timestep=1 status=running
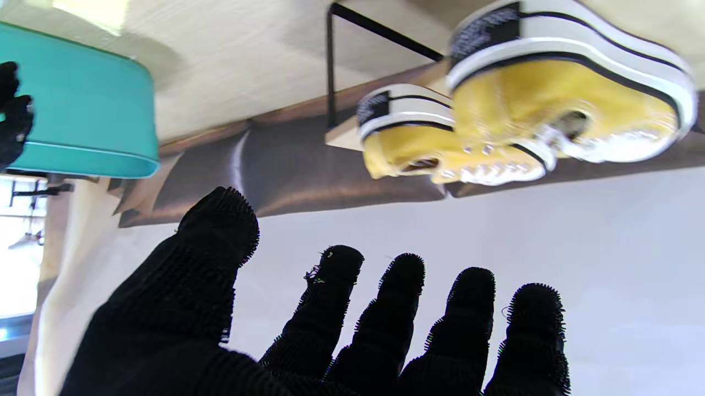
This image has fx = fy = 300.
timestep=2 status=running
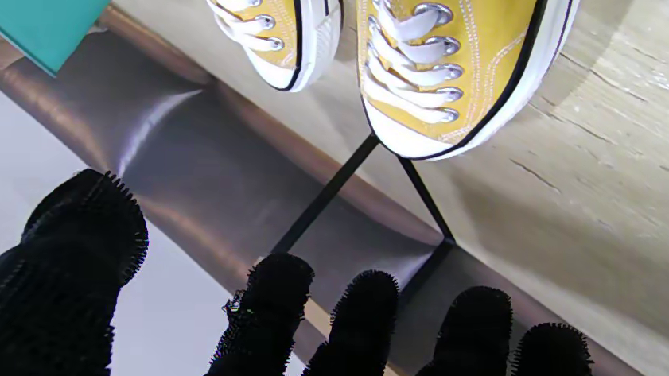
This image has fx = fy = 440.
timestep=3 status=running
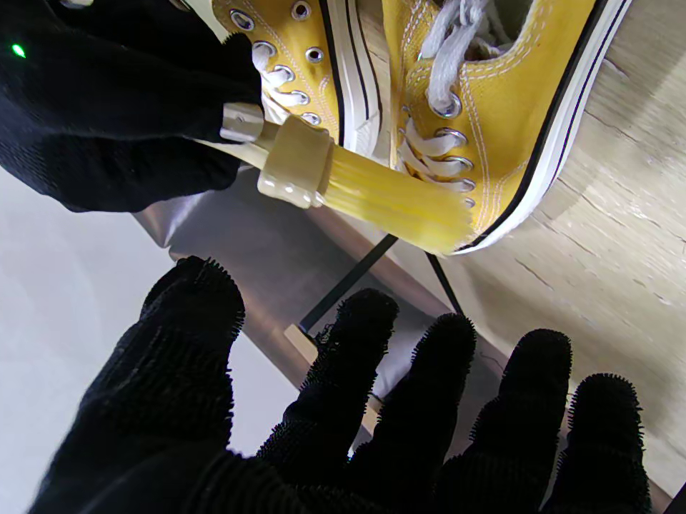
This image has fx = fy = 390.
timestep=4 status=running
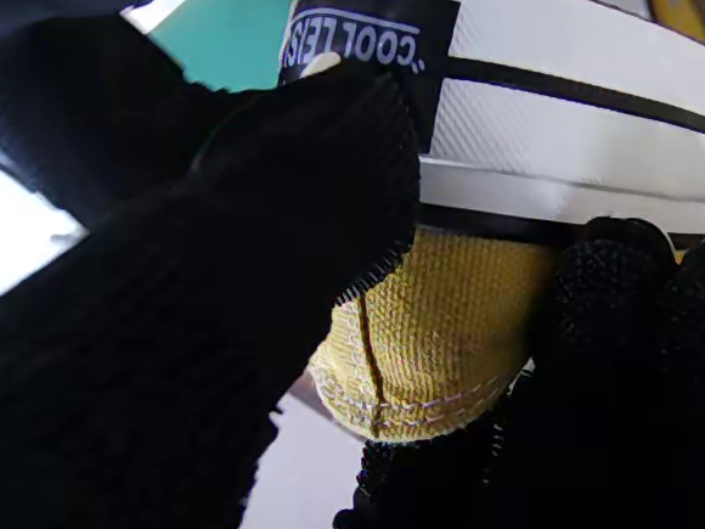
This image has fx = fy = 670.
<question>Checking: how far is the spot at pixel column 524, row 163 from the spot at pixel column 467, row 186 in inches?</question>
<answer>0.5 inches.</answer>
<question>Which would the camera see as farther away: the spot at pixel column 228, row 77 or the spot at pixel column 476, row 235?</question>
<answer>The spot at pixel column 228, row 77.</answer>
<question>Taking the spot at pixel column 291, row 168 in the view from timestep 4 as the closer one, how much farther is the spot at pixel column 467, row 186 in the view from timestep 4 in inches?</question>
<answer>1.3 inches.</answer>
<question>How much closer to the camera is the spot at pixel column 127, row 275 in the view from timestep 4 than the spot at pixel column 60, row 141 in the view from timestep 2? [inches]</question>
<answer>21.5 inches.</answer>
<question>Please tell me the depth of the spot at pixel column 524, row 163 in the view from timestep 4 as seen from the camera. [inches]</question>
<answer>4.6 inches.</answer>
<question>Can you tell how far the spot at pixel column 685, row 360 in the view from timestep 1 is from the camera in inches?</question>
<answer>11.8 inches.</answer>
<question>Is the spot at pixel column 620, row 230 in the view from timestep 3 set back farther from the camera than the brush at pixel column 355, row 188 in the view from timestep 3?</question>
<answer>Yes.</answer>
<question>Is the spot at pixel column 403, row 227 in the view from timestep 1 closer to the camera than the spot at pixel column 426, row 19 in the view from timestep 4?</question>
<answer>No.</answer>
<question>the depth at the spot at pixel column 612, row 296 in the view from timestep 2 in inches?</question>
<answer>13.9 inches.</answer>
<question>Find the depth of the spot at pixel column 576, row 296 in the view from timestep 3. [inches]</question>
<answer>10.3 inches.</answer>
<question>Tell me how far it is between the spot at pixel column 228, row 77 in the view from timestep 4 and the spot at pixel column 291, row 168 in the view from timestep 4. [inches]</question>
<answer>15.0 inches.</answer>
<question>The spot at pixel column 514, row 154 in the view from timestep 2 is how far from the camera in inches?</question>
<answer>11.4 inches.</answer>
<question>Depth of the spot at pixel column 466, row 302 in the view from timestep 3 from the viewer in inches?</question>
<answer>17.3 inches.</answer>
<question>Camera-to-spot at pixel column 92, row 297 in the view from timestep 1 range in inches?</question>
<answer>29.9 inches.</answer>
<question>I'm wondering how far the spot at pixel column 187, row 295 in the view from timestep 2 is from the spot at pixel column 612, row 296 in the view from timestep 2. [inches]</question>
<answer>17.8 inches.</answer>
